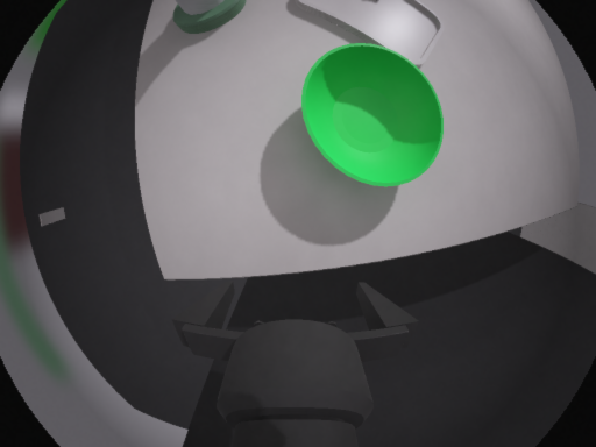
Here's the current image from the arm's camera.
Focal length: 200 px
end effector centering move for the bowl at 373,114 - Right: 7.4 cm, then up: 14.8 cm.
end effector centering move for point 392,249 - Right: 10.6 cm, then up: 1.0 cm.
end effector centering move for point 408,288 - Right: 28.6 cm, then down: 18.8 cm.
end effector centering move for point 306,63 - Right: 1.1 cm, then up: 20.2 cm.
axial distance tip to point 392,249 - 5.3 cm.
